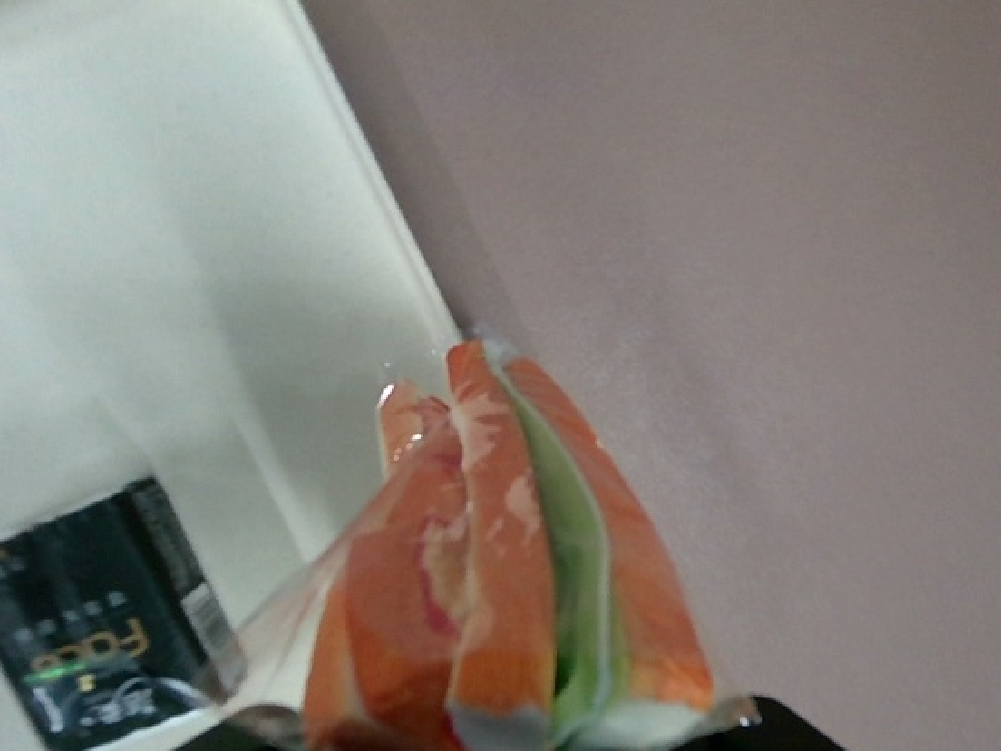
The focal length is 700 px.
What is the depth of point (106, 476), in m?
0.226
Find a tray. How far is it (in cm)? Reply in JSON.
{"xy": [164, 243], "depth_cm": 22.2}
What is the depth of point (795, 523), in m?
0.261
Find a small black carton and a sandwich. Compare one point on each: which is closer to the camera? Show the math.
Small black carton: at (106, 641), depth ≈ 20.3 cm
Sandwich: at (508, 572), depth ≈ 9.1 cm
Comparison: 9.1 < 20.3
Closer: sandwich
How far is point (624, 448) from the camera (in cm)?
24.9
